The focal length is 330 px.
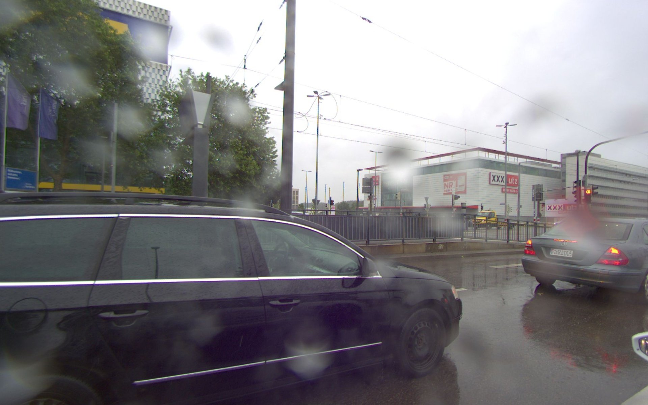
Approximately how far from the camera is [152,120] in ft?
116

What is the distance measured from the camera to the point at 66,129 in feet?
102

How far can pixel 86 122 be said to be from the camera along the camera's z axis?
32.8 m

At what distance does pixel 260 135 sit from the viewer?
37791mm

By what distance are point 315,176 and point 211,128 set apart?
1397 cm

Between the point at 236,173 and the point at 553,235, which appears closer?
the point at 553,235

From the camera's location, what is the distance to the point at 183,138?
8.65 metres

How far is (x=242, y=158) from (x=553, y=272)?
32115 millimetres

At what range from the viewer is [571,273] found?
5813 millimetres

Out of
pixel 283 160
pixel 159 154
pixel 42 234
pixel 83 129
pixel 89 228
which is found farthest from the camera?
pixel 159 154

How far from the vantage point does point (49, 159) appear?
3232cm

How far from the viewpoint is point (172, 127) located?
121ft

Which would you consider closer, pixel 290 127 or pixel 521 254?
pixel 521 254

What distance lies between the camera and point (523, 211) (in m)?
6.55

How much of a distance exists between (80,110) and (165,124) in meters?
9.16

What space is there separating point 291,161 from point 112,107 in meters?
4.09

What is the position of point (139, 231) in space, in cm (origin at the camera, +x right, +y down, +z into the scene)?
(-110, 15, 195)

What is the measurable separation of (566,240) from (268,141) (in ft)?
117

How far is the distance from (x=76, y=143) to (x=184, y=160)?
8.94m

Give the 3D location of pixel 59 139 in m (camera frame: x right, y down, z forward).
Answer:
(-26.88, -6.35, 33.50)

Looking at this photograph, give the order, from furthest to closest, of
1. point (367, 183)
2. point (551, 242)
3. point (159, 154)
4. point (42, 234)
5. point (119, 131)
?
point (367, 183) → point (159, 154) → point (119, 131) → point (551, 242) → point (42, 234)

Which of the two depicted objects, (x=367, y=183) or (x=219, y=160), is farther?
(x=367, y=183)

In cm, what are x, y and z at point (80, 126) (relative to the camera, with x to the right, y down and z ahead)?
(-2114, -648, 2856)
